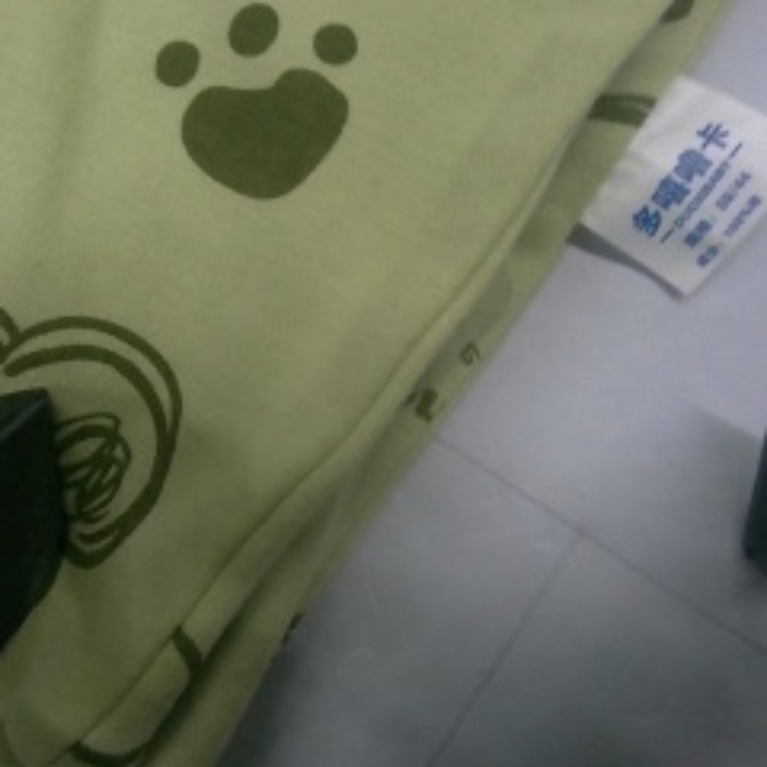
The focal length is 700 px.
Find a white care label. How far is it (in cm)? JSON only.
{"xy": [714, 161], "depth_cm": 10.0}
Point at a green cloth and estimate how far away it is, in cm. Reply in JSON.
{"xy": [196, 215], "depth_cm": 8.9}
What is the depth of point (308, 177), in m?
0.090
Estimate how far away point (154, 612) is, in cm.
7.8
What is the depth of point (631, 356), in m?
0.105
